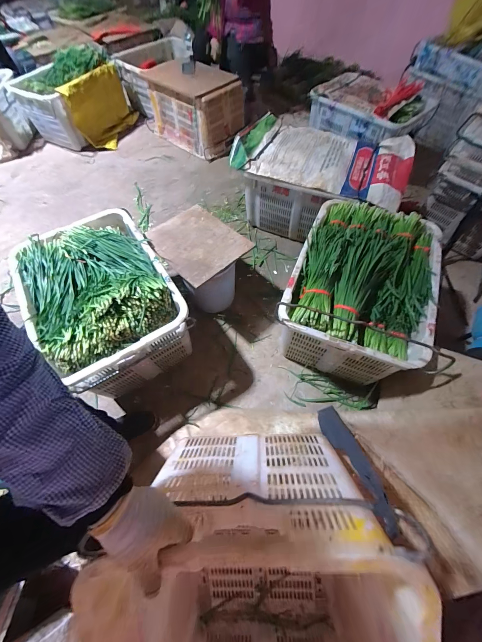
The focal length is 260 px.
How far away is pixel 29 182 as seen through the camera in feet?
5.93

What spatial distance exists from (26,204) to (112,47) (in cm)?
124.1

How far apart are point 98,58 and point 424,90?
2.00 m

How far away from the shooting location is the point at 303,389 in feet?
3.75

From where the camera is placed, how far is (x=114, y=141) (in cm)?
203.9

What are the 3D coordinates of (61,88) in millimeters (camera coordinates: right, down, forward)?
(-1130, -1465, 1636)

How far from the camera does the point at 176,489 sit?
1.634 feet

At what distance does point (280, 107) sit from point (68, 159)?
66.64 inches

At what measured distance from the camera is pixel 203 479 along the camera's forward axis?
52.5 centimetres

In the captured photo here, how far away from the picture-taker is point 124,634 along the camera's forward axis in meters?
0.43

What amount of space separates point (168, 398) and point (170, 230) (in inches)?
29.53

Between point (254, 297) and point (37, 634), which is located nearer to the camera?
point (37, 634)

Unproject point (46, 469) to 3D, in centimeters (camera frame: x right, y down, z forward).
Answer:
(-22.2, 16.8, 29.6)

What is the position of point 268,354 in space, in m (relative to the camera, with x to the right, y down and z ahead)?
(0.127, 0.156, 1.219)

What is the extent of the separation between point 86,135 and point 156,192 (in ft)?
2.07

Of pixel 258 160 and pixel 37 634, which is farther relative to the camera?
pixel 258 160

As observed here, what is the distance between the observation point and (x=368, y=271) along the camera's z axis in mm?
917

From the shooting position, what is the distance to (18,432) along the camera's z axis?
291 mm

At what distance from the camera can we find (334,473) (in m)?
0.52

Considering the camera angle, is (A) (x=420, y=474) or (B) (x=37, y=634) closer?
(A) (x=420, y=474)

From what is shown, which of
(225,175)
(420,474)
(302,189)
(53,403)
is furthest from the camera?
(225,175)

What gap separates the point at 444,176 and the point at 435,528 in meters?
1.39

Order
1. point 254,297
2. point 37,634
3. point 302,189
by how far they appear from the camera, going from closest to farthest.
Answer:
point 37,634
point 302,189
point 254,297
